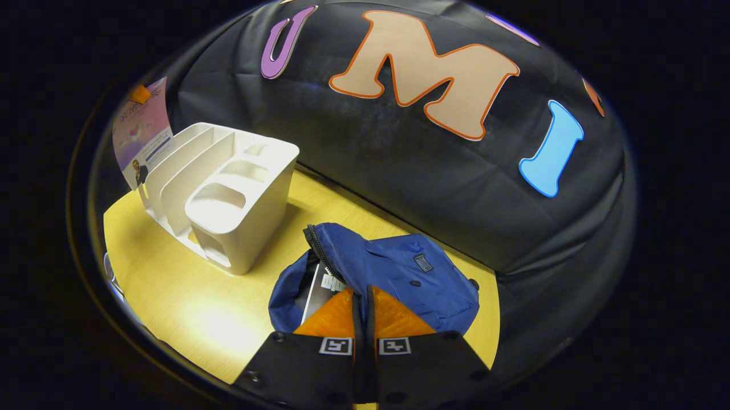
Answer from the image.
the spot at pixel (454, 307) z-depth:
29.4 cm
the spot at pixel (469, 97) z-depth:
25.7 cm
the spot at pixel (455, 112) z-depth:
29.5 cm
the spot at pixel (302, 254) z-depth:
35.5 cm
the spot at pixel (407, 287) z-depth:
33.1 cm
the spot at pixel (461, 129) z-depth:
31.7 cm
